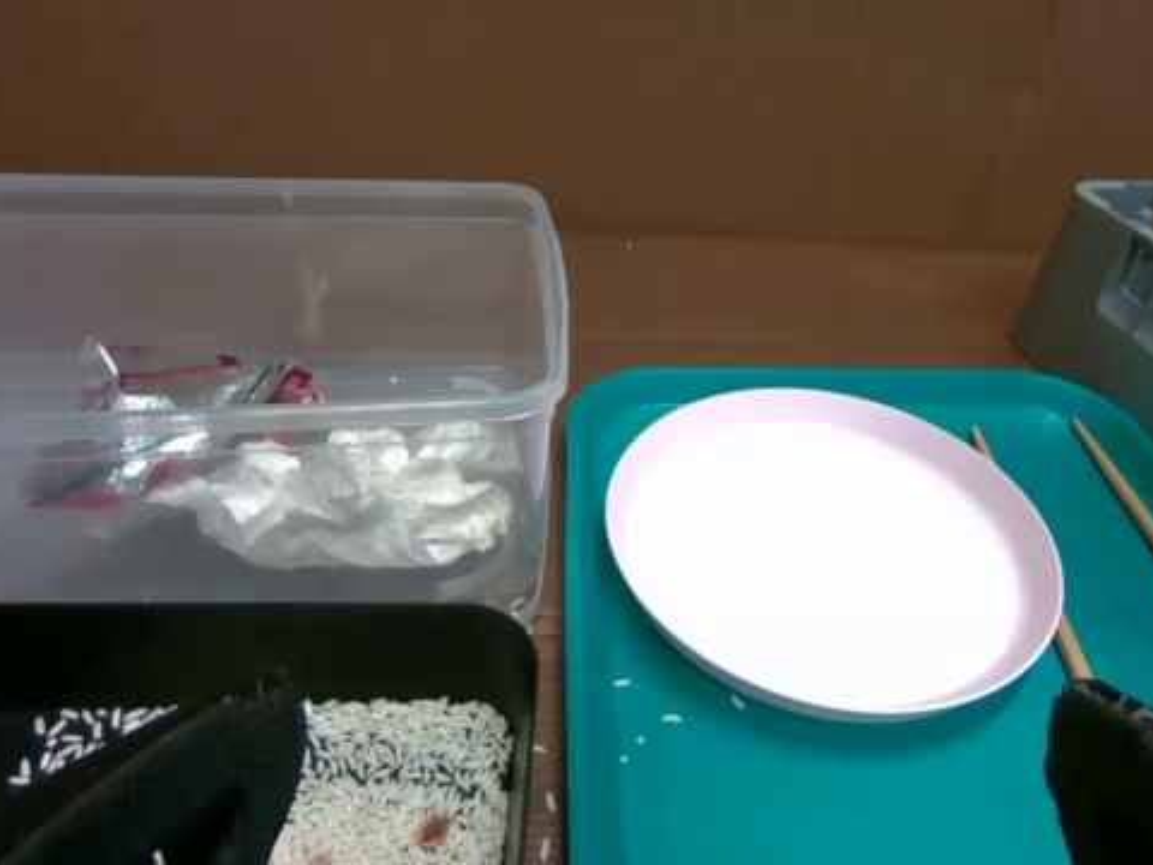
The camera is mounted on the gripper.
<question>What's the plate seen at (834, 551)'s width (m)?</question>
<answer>0.181 m</answer>
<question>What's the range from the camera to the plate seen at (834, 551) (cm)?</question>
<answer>33.3 cm</answer>
